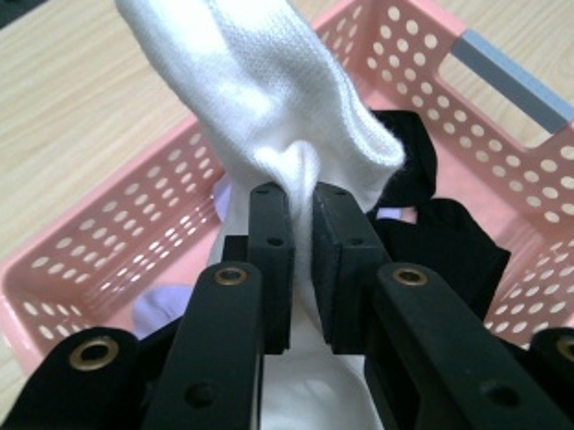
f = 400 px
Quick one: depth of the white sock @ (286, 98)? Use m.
The white sock @ (286, 98) sits about 0.11 m away.

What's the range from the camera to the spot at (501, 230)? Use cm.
About 29 cm from the camera.

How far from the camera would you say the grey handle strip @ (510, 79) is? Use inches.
It's about 9 in away.

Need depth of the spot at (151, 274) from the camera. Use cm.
I'd say 27 cm.

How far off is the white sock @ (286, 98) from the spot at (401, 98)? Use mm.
approx 219 mm

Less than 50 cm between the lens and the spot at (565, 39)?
Yes.

